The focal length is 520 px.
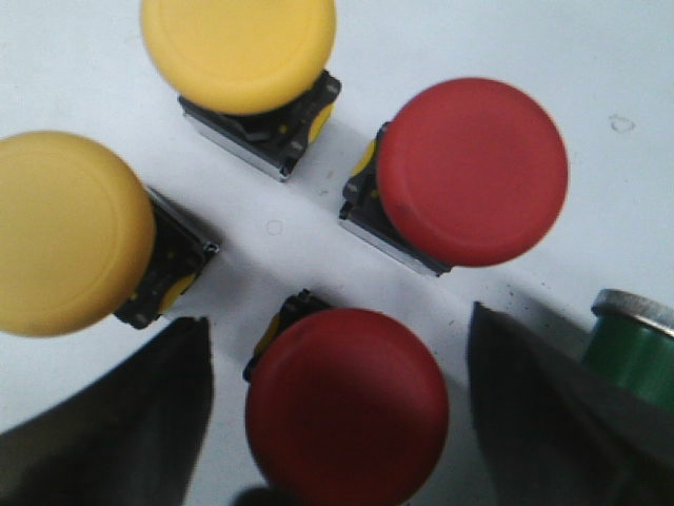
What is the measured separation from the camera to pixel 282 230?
0.17 meters

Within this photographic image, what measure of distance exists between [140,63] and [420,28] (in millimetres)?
97

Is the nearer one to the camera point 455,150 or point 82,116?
point 455,150

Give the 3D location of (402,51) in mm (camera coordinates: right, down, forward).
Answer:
(23, -63, 182)

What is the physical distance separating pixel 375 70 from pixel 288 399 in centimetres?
12.4

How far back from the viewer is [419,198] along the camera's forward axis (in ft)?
0.33

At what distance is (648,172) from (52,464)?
7.70 inches

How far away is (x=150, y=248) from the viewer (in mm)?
100

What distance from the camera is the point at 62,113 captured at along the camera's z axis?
172 millimetres

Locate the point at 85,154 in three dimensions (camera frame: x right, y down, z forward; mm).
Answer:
(-47, -14, 97)

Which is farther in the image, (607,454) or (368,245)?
(368,245)

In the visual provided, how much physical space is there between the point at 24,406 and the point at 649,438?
0.559 ft

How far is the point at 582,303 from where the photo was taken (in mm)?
178

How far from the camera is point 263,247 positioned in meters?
0.17

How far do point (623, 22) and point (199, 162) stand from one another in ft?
0.53

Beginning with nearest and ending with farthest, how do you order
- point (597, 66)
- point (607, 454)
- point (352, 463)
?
point (607, 454), point (352, 463), point (597, 66)

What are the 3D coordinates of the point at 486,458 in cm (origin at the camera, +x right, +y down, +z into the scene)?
(3.1, 4.7, 10.7)

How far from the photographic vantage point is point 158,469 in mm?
86

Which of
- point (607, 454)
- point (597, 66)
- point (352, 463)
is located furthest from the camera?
point (597, 66)

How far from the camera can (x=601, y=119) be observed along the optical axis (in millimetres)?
186

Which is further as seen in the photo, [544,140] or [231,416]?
[231,416]

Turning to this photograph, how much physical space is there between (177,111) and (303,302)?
0.08m

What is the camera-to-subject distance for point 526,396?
0.09m
